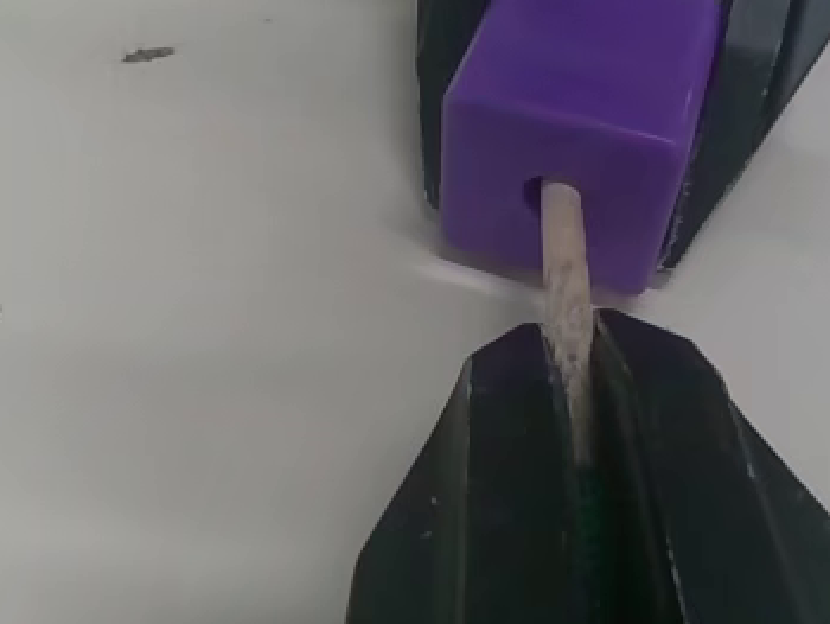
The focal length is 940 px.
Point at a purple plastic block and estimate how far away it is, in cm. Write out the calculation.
Position in the image: (577, 86)
Opposite edges: (449, 91), (688, 150)
Size in the image = √((688 − 449)² + (150 − 91)²) = 246 px
Real size ≈ 2.7 cm
Distance from the camera = focal length × real size / size in the image = 940 × 2.7 / 246 = 10.3 cm
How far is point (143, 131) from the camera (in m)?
0.13
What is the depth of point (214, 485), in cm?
10.4
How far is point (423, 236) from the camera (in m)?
0.12
